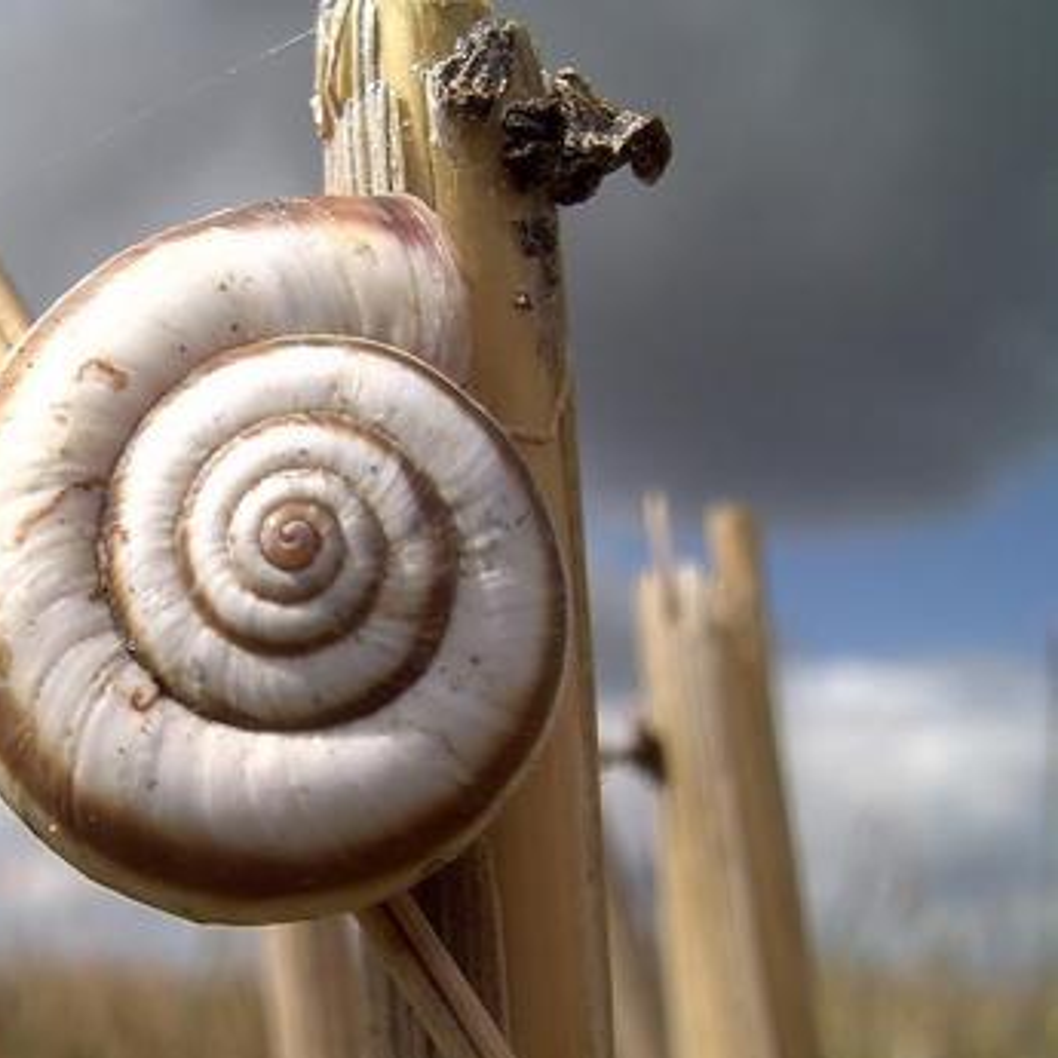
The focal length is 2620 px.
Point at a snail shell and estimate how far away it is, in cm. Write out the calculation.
Pixel: (249, 565)
Endpoints: (237, 921), (262, 210)
Apparent size = sqrt((262 - 237)^2 + (921 - 210)^2) = 711 px
True size ≈ 1.7 cm
Distance from the camera = focal length * true size / apparent size = 2620 * 1.7 / 711 = 6.3 cm
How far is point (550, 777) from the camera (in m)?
0.07
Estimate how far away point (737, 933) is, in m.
0.09
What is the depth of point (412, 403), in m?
0.06
